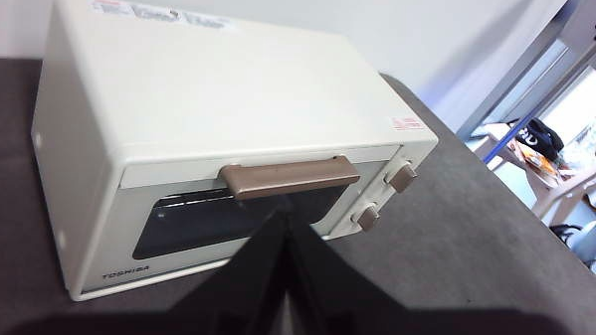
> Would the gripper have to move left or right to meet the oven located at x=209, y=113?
left
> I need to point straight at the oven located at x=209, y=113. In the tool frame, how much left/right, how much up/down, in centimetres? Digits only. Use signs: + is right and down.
-6, 4
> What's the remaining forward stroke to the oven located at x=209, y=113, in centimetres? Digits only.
24
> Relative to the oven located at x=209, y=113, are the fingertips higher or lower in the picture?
lower
